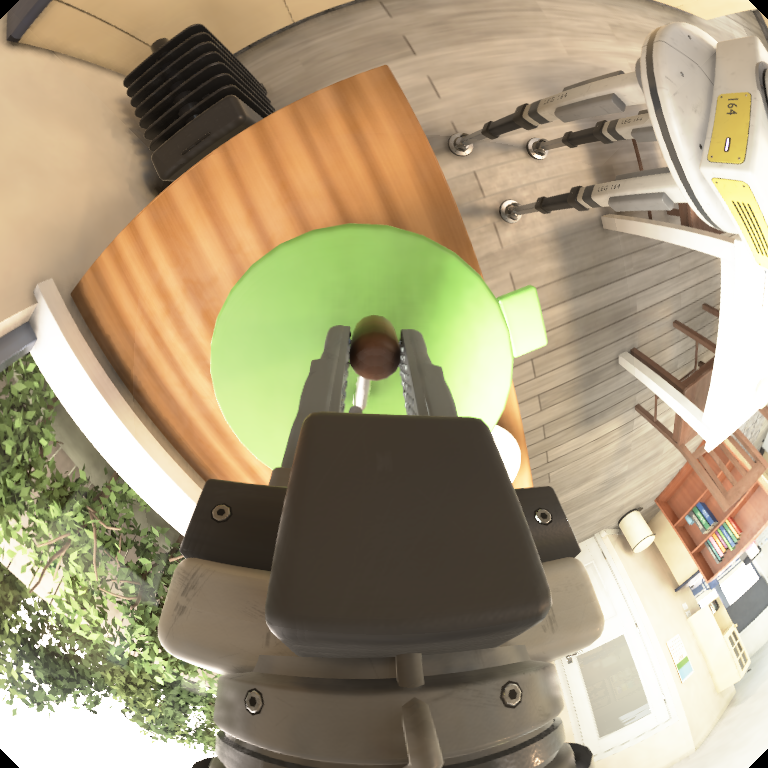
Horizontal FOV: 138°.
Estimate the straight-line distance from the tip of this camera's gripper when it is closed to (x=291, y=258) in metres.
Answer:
0.08

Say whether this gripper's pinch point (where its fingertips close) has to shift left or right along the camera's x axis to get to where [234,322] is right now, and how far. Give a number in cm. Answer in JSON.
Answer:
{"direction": "left", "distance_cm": 10.1}

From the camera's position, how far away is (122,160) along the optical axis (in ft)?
1.43

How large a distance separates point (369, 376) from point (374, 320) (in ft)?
0.10

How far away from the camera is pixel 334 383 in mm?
116

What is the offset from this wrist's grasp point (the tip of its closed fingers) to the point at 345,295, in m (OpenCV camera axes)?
(-0.020, -0.035, 0.034)

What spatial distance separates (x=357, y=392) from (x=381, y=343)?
2.83 inches

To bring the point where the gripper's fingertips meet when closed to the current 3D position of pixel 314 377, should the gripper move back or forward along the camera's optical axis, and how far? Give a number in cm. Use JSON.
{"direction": "back", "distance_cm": 5.0}

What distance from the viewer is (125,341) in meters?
0.35

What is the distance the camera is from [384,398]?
24.1cm

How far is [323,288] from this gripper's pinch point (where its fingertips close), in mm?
61

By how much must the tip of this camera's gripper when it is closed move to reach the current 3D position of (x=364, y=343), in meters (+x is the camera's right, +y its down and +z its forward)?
(-0.004, 0.004, -0.022)

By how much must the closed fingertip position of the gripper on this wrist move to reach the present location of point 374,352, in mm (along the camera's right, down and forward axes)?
(0, 8, -21)

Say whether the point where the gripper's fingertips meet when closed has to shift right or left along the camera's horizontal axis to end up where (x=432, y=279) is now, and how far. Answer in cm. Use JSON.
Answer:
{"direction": "right", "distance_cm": 3.6}

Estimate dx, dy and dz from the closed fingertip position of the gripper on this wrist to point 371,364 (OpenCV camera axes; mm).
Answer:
(-1, 13, -18)

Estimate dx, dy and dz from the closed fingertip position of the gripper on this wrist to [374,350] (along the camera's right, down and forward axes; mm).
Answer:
(1, 7, -21)

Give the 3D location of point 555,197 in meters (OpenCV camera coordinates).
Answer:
(0.491, -0.534, 0.713)

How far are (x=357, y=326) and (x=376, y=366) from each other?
0.101 feet

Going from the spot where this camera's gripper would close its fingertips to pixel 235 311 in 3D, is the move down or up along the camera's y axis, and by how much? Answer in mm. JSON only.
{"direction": "up", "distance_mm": 28}

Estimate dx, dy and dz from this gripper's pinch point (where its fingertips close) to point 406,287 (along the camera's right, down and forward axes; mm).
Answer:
(19, -40, 33)
